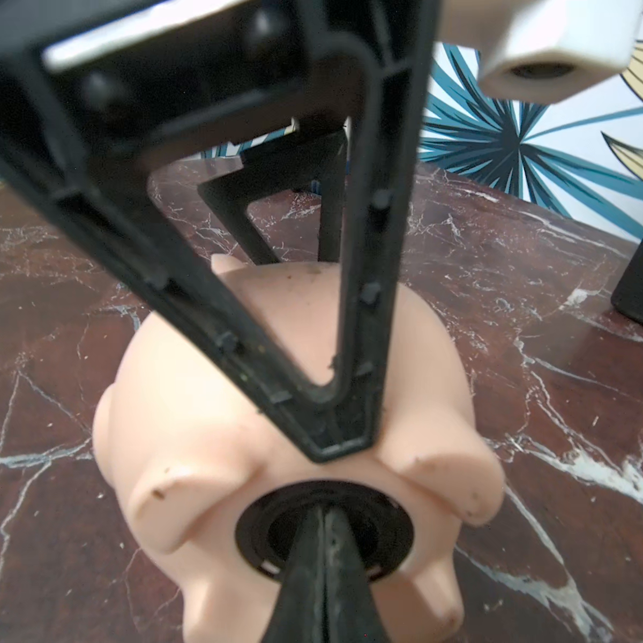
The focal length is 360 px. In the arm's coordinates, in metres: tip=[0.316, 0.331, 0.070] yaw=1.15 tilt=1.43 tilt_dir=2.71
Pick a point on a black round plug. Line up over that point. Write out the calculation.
Black round plug: pixel (255, 537)
Where the gripper would land: (323, 522)
Offset right in the picture ≈ -0.018 m
Offset up in the picture ≈ -0.007 m
Picture right, in the arm's axes = (cos(yaw), sin(yaw)) = (cos(1.15), sin(1.15)) = (0.408, 0.913)
Picture up, in the arm's axes = (-sin(yaw), cos(yaw)) = (-0.913, 0.408)
Move = offset right × picture right + offset up × picture up = -0.018 × (0.408, 0.913) + (-0.007) × (-0.913, 0.408) = (-0.001, -0.019) m
Target = tip + move = (0.316, 0.331) + (-0.001, -0.019) = (0.315, 0.312) m
Distance to move = √((-0.001)² + (-0.019)²) = 0.019 m
Lined up before moving (within 0.02 m)? 0.019 < 0.02, so yes
